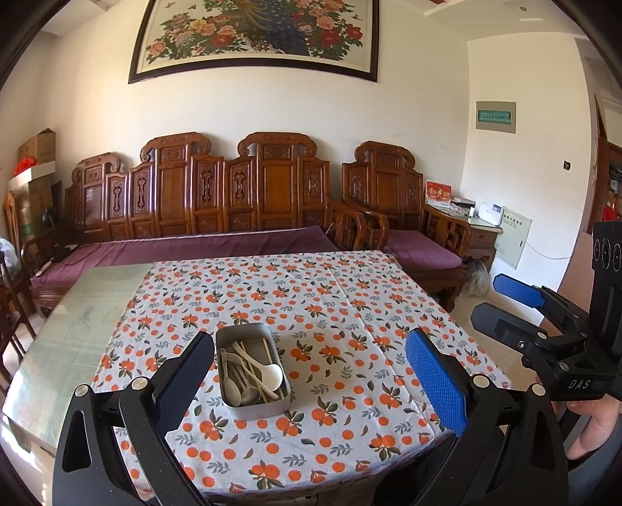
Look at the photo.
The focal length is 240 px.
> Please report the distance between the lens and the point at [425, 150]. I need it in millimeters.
1704 mm.
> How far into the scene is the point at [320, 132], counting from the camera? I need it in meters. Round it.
1.50 m.
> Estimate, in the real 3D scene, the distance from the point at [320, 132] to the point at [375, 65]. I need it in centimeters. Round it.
74 cm.
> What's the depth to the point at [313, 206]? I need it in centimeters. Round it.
160 cm.
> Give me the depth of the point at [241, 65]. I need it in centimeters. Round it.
114 cm.
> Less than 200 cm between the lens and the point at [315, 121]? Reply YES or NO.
YES.
